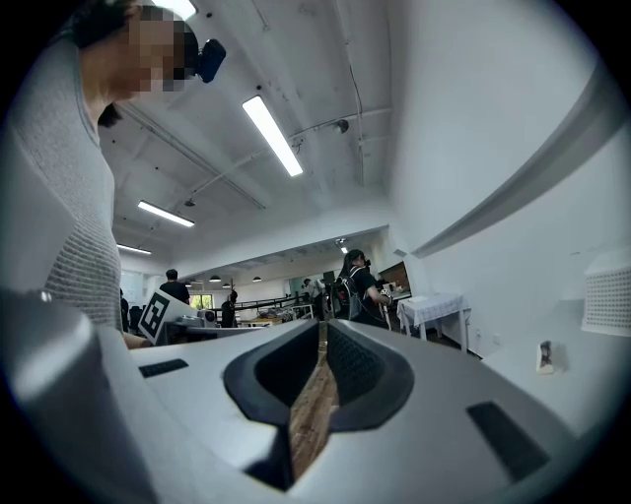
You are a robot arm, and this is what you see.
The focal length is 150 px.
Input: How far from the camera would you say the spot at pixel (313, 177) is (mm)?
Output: 2482 mm
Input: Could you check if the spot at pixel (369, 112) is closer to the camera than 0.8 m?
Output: nope
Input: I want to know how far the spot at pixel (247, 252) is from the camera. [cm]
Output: 306.4 cm
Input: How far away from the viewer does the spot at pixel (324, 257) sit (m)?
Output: 4.009 m
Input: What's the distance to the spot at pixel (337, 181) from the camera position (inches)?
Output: 108.8 in
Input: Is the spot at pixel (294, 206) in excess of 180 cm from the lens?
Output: yep
